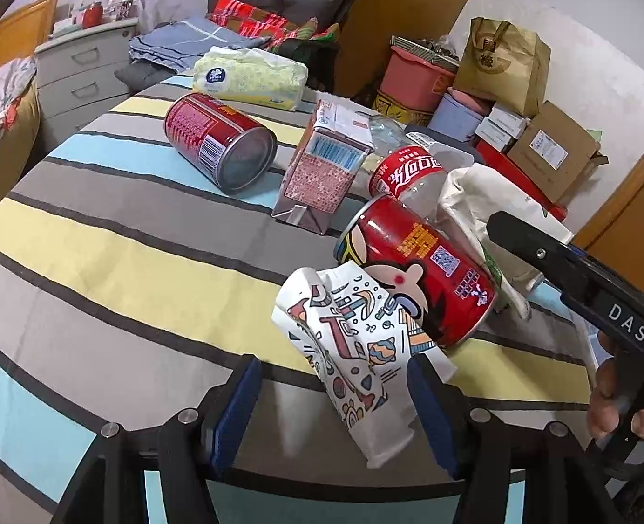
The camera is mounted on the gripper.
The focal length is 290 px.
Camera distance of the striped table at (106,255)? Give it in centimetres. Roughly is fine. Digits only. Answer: 13
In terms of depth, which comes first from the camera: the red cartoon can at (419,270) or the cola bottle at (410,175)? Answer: red cartoon can
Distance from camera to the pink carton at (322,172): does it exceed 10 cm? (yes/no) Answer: yes
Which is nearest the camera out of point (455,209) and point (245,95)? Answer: point (455,209)
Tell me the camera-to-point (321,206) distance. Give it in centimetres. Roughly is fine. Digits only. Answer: 16
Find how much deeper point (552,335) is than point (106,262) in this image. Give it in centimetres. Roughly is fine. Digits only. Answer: 8
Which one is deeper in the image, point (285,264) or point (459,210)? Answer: point (285,264)
